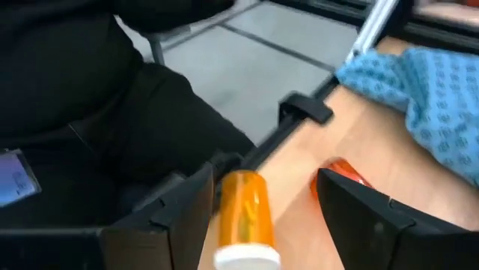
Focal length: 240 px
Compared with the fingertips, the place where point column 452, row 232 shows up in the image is lower.
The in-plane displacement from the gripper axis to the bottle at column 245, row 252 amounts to 1 centimetre left and 6 centimetres down.
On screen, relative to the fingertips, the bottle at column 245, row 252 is lower.
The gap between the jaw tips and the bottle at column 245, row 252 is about 7 centimetres.
